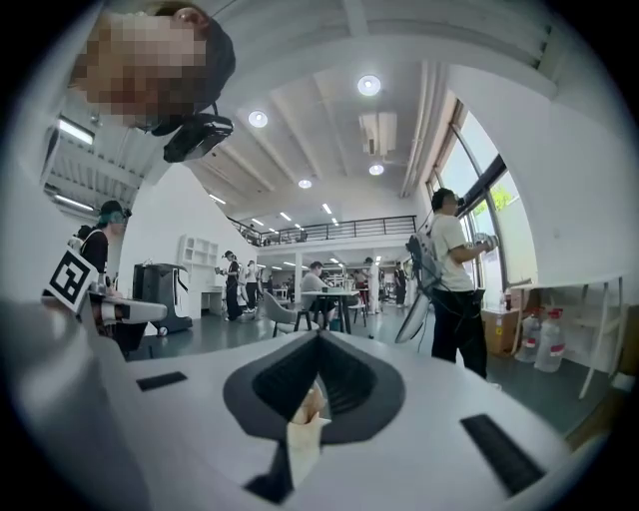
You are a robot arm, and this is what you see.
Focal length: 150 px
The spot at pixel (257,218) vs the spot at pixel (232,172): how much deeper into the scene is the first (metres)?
2.03
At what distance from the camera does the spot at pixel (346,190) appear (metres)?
6.93
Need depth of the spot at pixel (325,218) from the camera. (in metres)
8.31
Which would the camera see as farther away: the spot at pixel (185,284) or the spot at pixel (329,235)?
spot at pixel (329,235)
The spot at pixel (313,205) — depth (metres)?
7.37
